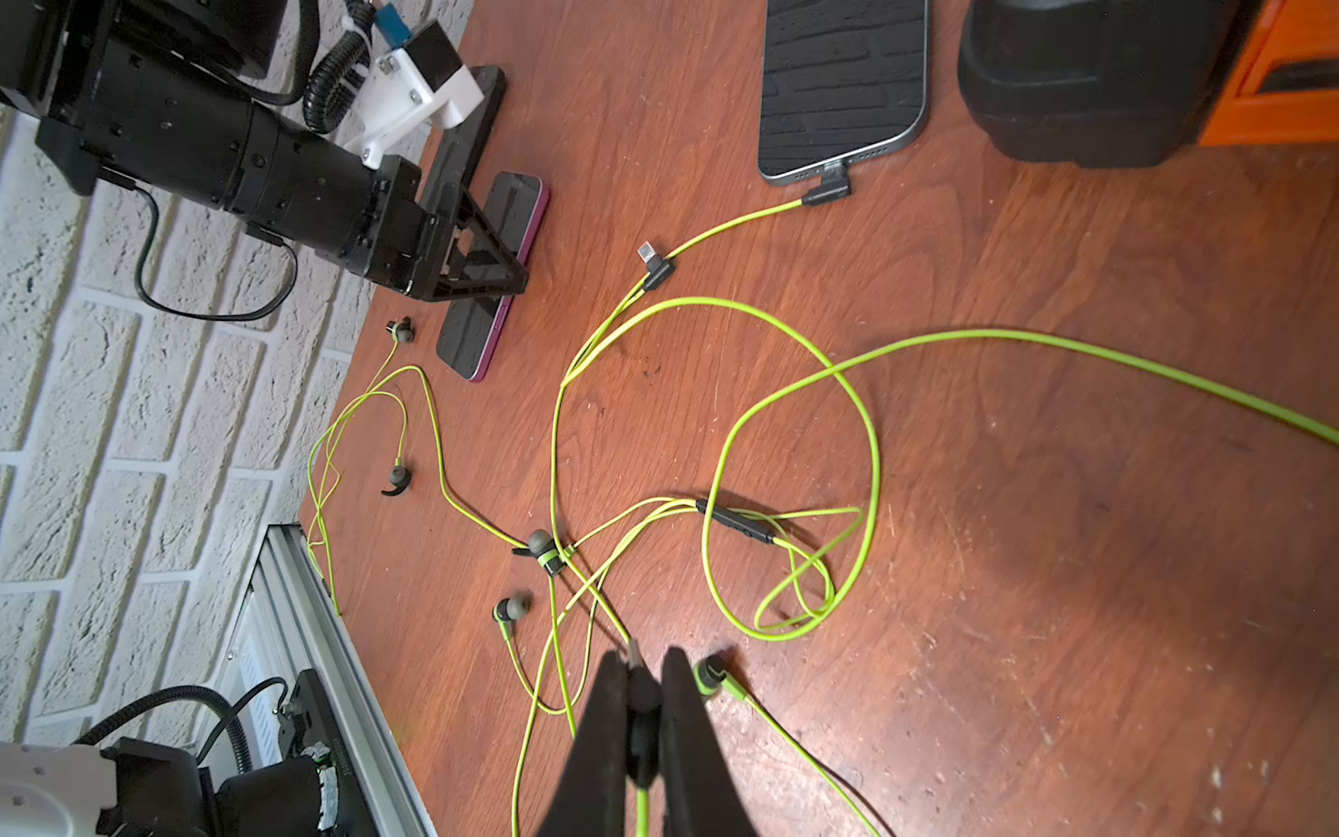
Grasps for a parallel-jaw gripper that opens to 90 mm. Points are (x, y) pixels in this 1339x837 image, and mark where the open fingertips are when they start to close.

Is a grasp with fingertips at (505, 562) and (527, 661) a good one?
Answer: Yes

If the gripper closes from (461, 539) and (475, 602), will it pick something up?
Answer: No

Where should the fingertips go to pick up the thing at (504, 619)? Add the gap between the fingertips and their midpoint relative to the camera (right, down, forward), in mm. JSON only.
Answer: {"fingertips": [[507, 580], [518, 644]], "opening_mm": 34, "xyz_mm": [-77, 108, 270]}

